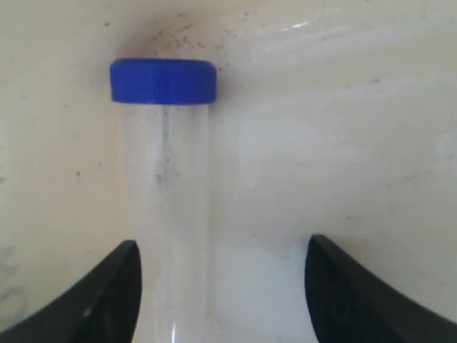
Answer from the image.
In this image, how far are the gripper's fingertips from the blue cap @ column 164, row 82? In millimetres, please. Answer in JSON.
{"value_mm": 60}

